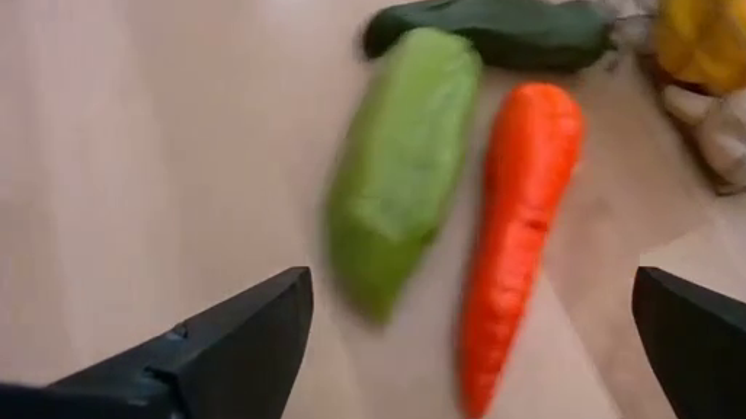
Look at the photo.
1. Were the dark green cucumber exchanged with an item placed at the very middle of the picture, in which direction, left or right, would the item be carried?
Right.
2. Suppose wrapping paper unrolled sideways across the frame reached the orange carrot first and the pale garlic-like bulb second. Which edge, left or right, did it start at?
Left.
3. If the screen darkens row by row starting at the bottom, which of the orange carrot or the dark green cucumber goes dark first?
The orange carrot.
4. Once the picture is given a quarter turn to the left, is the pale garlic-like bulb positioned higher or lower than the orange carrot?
Higher.
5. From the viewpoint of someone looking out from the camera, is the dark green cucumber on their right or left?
Right.
